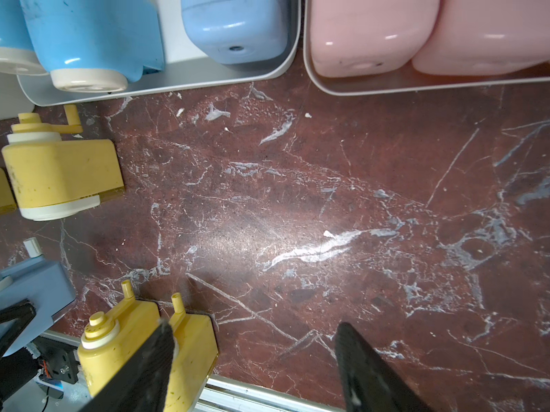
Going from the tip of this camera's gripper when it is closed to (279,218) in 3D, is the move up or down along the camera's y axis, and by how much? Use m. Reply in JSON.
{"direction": "up", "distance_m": 0.038}

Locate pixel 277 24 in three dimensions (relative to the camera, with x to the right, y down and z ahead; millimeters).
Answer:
(1, -89, 122)

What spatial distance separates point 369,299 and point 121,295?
0.315 metres

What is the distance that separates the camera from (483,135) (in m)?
0.179

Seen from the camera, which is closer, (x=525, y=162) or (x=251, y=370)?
(x=525, y=162)

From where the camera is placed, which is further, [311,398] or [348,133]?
[311,398]

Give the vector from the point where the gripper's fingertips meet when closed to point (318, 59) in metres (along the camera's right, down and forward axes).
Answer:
(0.031, -0.122, 0.030)

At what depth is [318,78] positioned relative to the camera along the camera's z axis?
0.153m

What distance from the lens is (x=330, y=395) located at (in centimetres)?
27.1

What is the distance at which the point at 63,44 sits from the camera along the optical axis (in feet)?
0.440

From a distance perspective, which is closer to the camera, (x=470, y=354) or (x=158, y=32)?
(x=158, y=32)

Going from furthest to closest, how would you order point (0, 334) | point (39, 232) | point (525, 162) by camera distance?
1. point (39, 232)
2. point (0, 334)
3. point (525, 162)

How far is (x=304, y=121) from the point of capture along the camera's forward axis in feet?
0.655

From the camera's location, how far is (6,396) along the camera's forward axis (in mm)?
328

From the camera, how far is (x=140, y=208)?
26.0cm

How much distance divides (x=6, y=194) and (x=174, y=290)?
0.282 m

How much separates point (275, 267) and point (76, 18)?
23.7 centimetres

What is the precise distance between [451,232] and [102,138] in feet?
1.160

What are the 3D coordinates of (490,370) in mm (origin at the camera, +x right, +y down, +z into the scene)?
(188, 135, 225)

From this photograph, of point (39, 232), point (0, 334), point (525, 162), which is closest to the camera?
point (525, 162)

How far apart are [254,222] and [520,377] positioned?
0.259 metres

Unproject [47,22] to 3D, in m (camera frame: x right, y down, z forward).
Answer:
(-0.141, -0.106, 0.129)

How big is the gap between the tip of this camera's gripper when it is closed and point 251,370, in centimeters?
24.0

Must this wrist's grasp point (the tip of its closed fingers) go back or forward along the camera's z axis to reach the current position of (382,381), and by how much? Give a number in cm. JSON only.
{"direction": "back", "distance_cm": 2.7}

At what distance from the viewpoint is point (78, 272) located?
0.315 m

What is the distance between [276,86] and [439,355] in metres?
0.271

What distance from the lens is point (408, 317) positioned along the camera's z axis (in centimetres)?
22.7
